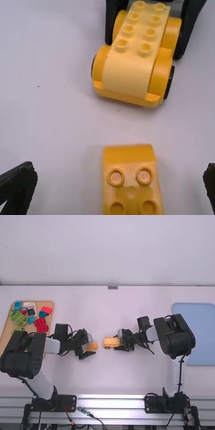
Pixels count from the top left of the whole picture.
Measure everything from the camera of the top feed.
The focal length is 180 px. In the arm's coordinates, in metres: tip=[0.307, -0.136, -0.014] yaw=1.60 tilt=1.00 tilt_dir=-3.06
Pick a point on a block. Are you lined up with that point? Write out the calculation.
Block: at (130, 193)
Spot straight below the gripper: (119, 173)
Gap right in the picture ≈ 0.006 m
Gap up in the picture ≈ -0.009 m
Picture right, in the arm's axes = (cos(yaw), sin(yaw)) = (cos(1.60), sin(1.60)) = (-0.029, 1.000)
Picture up, in the arm's axes = (-sin(yaw), cos(yaw)) = (-1.000, -0.029)
Move = gap right × picture right + gap up × picture up = 0.006 × (-0.029, 1.000) + (-0.009) × (-1.000, -0.029) = (0.009, 0.006) m
Goal = tip + move = (0.307, -0.136) + (0.009, 0.006) = (0.316, -0.130) m
Length of the move = √(0.009² + 0.006²) = 0.011 m
Lined up (within 0.02 m)? 0.011 < 0.02, so yes
